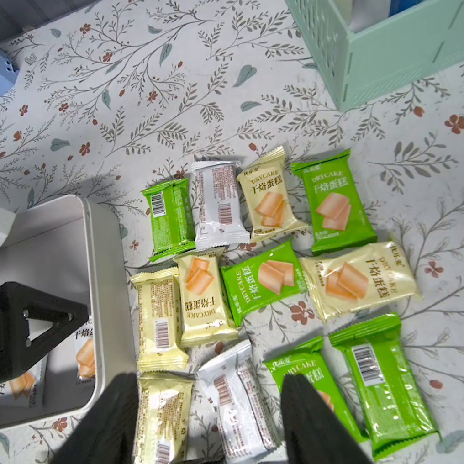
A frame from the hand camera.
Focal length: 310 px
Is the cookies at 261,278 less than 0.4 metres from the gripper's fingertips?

yes

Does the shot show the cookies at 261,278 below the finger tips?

no

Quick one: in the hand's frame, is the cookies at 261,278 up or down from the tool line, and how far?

0.086 metres down

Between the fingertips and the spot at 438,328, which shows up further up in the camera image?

the spot at 438,328

